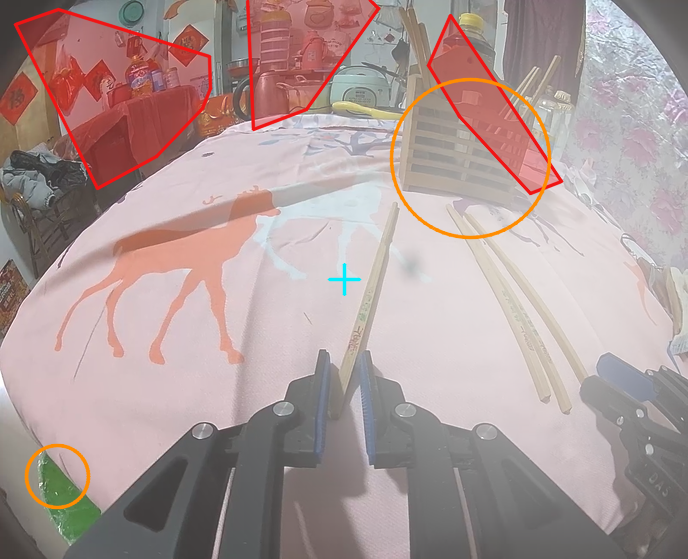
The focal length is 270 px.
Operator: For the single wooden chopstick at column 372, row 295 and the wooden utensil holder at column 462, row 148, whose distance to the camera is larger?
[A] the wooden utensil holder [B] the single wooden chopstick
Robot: A
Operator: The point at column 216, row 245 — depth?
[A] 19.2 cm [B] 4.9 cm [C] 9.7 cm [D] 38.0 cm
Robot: A
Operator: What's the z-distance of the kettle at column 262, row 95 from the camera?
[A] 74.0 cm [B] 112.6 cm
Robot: A
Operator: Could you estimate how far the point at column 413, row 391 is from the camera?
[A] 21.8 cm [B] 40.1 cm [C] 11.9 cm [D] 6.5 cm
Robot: C
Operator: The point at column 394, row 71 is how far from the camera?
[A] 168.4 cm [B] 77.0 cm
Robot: A
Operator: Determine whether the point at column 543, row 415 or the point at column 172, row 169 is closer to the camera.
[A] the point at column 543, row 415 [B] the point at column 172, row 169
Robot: A
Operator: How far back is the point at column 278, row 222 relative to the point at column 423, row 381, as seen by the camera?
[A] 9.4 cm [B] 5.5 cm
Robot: A
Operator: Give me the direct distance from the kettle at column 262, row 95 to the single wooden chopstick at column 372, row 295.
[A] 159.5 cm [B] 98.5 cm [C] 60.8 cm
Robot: B
